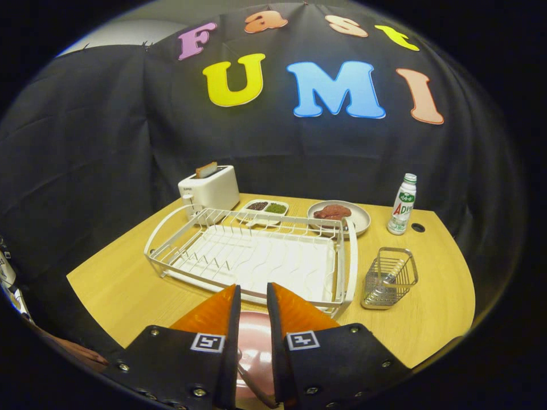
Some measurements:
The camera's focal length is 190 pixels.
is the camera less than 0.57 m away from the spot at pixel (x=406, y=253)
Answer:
yes
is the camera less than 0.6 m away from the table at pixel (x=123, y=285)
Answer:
yes
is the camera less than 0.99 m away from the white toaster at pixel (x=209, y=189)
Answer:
yes
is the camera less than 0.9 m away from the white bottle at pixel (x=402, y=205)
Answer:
yes
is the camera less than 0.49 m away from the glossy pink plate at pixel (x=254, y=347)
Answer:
yes
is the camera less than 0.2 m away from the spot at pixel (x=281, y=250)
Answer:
no
